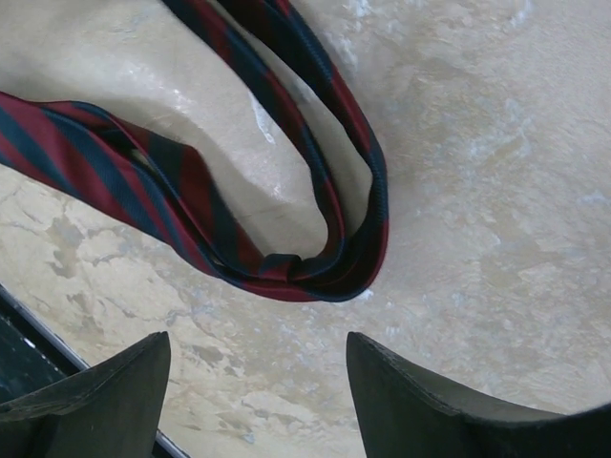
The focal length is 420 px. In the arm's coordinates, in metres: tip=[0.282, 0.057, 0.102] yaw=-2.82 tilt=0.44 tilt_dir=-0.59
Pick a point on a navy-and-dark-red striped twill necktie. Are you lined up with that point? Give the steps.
Navy-and-dark-red striped twill necktie: pixel (59, 140)
Spot straight below the gripper: (304, 236)
Gap right in the image ≈ -0.137 m
Gap up in the image ≈ 0.050 m
Image right, in the arm's axes = (cos(yaw), sin(yaw)) = (cos(-2.82), sin(-2.82)) = (-0.949, -0.316)
Image up, in the arm's axes = (-sin(yaw), cos(yaw)) = (0.316, -0.949)
Move = gap right × image right + gap up × image up = -0.137 × (-0.949, -0.316) + 0.050 × (0.316, -0.949) = (0.146, -0.004) m
New position = tip + move = (0.282, 0.057) + (0.146, -0.004) = (0.428, 0.053) m
Length of the move = √(0.146² + (-0.004)²) = 0.146 m
Lined up (within 0.02 m)? 0.146 ≥ 0.02, so no
